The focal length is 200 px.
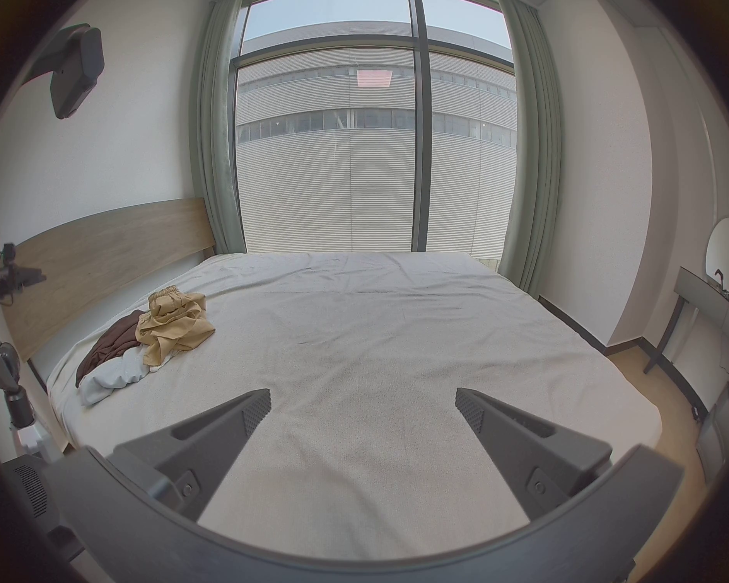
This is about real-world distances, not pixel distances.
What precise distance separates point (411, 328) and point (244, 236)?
60.78 inches

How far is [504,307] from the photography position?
25.91 inches

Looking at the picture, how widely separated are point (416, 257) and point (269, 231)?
1146 mm

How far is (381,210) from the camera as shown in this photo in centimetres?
143.6

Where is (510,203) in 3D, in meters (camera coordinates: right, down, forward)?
(1.120, -0.674, 1.246)

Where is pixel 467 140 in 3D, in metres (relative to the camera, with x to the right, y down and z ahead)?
(0.725, -1.060, 1.101)

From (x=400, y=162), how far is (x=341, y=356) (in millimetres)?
1406

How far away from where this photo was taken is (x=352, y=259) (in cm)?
119.7

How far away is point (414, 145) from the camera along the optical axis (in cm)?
123.4

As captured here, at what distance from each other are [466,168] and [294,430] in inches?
64.89

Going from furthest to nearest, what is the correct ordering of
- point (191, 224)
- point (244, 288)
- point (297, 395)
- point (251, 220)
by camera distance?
point (251, 220) > point (191, 224) > point (244, 288) > point (297, 395)

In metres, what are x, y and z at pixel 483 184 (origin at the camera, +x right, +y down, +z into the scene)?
(0.862, -0.772, 1.215)

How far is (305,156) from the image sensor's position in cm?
126.1

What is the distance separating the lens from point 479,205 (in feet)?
4.198

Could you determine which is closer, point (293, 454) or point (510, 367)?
point (293, 454)

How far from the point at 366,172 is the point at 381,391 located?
1424 mm

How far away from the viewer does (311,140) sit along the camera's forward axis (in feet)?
3.974

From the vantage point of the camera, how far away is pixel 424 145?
1.106 meters

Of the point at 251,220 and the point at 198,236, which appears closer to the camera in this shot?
the point at 198,236

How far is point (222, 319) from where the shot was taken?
0.596 metres

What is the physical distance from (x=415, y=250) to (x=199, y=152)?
1790 millimetres

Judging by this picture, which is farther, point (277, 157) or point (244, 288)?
point (277, 157)

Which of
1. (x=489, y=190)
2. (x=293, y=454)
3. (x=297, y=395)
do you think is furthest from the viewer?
(x=489, y=190)
